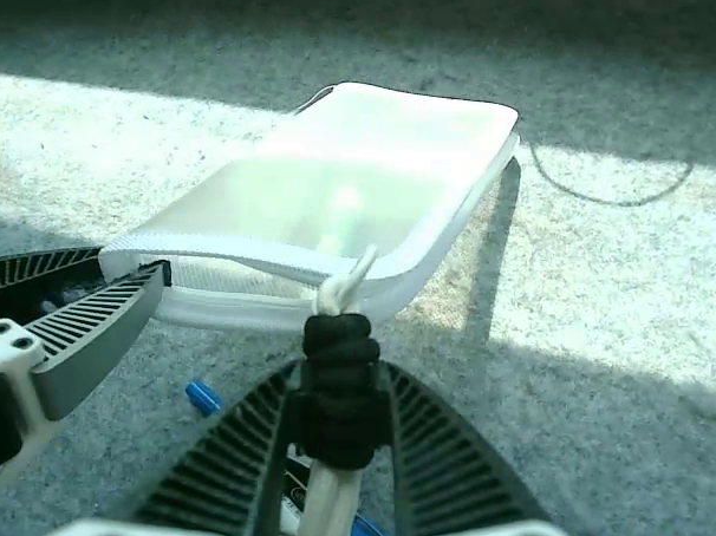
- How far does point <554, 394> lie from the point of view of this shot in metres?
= 0.245
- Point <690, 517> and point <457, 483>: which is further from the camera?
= point <690, 517>
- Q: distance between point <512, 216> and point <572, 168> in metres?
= 0.051
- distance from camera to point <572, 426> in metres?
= 0.237
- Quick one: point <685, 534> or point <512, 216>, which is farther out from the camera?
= point <512, 216>
